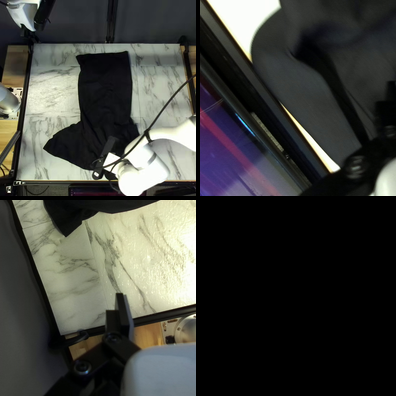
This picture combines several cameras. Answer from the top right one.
> Quick one: the spot at pixel (364, 75) nearer the lens than the spot at pixel (234, 183)?
(A) Yes
(B) No
(A)
> Please tell me the depth of the spot at pixel (259, 85) as seen from the camera.
(A) 8 inches
(B) 4 inches
(C) 2 inches
(A)
> Guess how far the spot at pixel (330, 32) is from the lens.
(A) 4 inches
(B) 3 inches
(C) 6 inches
(C)
> What's the range from the camera to the spot at pixel (236, 190)?
(A) 4 inches
(B) 2 inches
(C) 7 inches
(D) 12 inches
(D)
